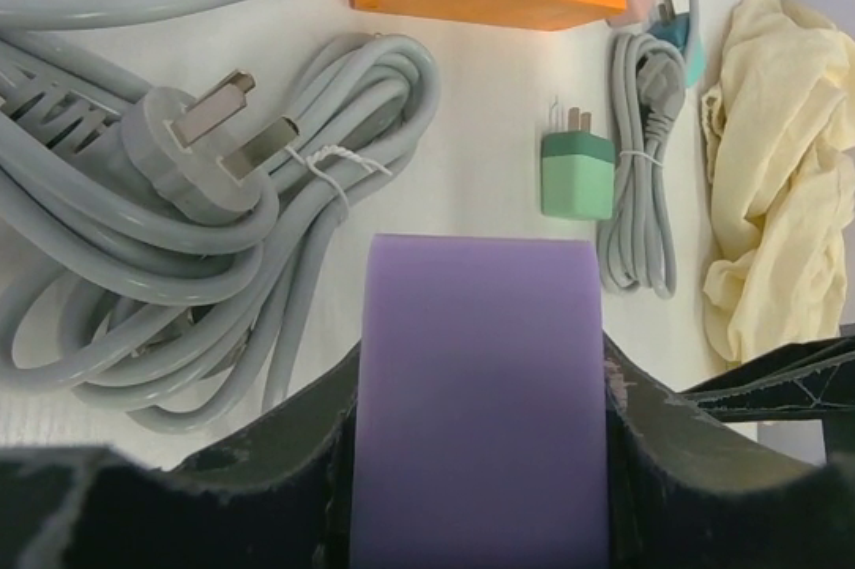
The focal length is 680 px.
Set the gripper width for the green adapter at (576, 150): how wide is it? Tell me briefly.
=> For the green adapter at (576, 150), the width is 4.1 cm.
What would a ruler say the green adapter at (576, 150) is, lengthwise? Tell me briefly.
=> The longest side of the green adapter at (576, 150) is approximately 6.4 cm.
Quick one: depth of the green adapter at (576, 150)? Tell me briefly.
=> The green adapter at (576, 150) has a depth from the camera of 36.5 cm.
